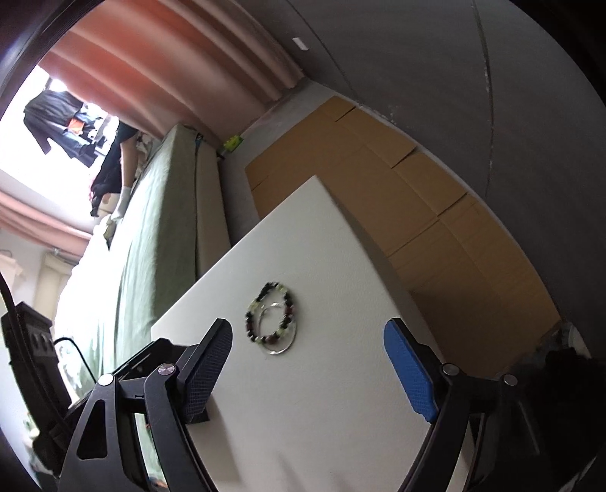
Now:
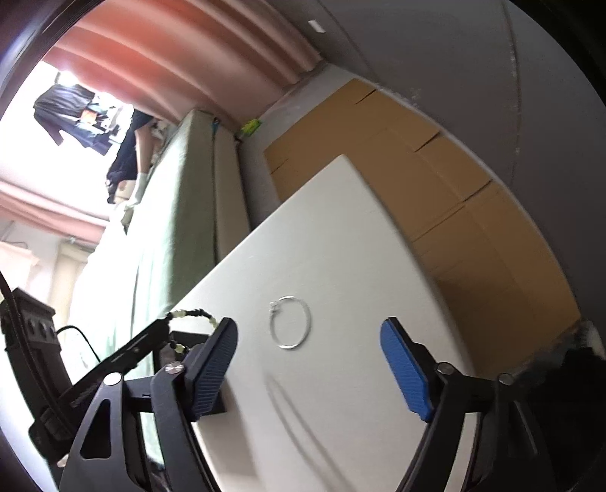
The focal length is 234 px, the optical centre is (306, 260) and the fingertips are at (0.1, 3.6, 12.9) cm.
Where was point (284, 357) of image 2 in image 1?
[271, 363]
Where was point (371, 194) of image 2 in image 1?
[342, 212]
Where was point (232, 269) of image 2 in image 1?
[213, 284]
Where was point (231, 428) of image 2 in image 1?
[214, 436]
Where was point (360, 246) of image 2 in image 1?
[334, 259]
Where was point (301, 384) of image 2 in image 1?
[287, 388]
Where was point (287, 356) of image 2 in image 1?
[274, 362]
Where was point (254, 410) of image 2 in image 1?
[239, 416]
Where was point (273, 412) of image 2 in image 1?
[259, 417]
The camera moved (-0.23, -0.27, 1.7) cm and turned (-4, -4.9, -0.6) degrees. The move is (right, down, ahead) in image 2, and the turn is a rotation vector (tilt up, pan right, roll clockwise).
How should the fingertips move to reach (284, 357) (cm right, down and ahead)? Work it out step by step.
Match in image 1: (271, 363)
Lens distortion: too large to triangulate
Depth ≈ 20.5 cm
Right of the camera ≈ -2.1 cm
Down from the camera ≈ 9.1 cm
From the fingertips = (right, down, depth) − fingertips = (-2.1, 9.1, 20.5) − (0.1, 3.6, 12.9) = (-2.2, 5.5, 7.6) cm
If I closed now, would that point be between the fingertips? no
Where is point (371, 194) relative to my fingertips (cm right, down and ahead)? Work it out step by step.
Match in image 1: (342, 212)
Lens distortion: small
Corrected for the turn = (342, 212) rotated by (4, 4.9, 0.6) degrees = (364, 194)
Parallax in x = 364 − 371 = -7 px, too small to triangulate
Depth ≈ 19.1 cm
Right of the camera ≈ 5.6 cm
Down from the camera ≈ -5.7 cm
From the fingertips = (right, down, depth) − fingertips = (5.6, -5.7, 19.1) − (0.1, 3.6, 12.9) = (5.5, -9.3, 6.2) cm
If I closed now, would that point be between the fingertips? no
